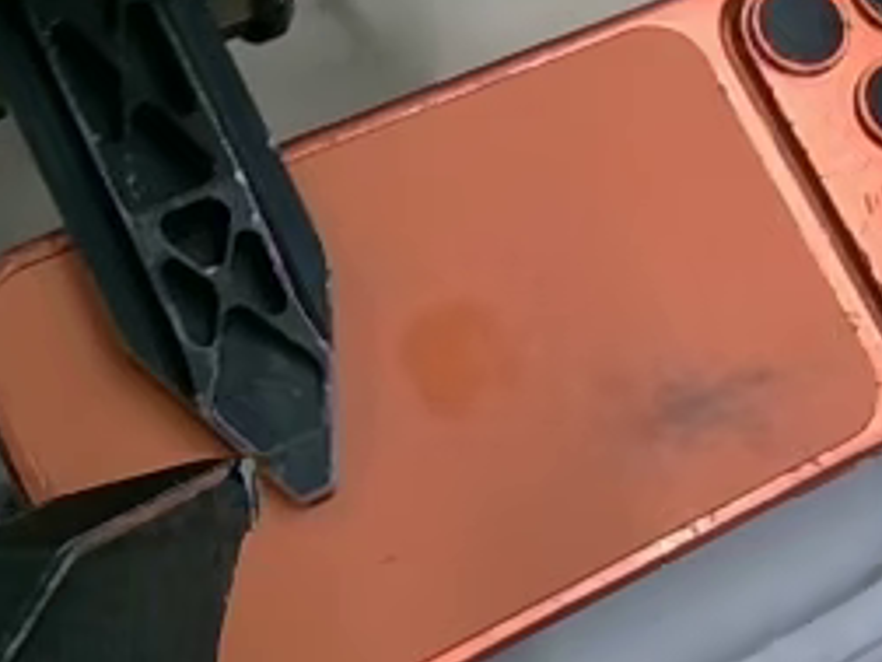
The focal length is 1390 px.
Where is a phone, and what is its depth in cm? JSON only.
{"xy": [705, 246], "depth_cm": 20.9}
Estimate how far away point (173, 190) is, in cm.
17.5
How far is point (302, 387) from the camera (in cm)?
18.1
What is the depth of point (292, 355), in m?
0.18
